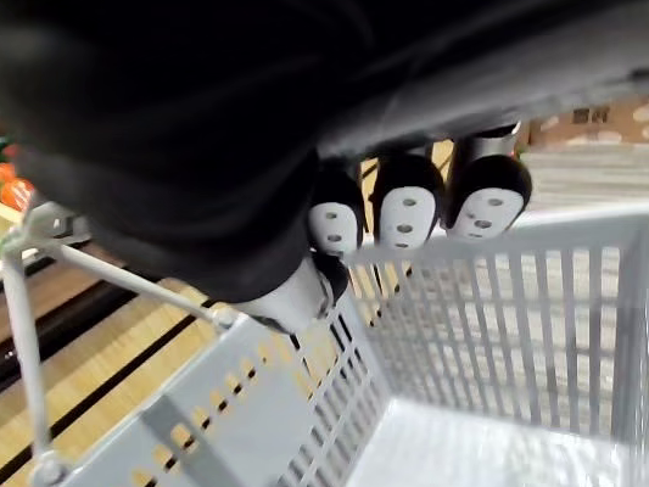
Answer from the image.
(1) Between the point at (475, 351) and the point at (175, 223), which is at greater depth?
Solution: The point at (475, 351).
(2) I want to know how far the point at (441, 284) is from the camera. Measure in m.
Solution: 0.287 m.
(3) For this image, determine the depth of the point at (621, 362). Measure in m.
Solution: 0.226 m.
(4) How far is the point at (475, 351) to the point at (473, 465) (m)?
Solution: 0.095 m.
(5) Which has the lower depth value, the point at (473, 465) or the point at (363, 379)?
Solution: The point at (473, 465).
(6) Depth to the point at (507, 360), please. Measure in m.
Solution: 0.286 m.
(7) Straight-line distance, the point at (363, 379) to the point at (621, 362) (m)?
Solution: 0.209 m.
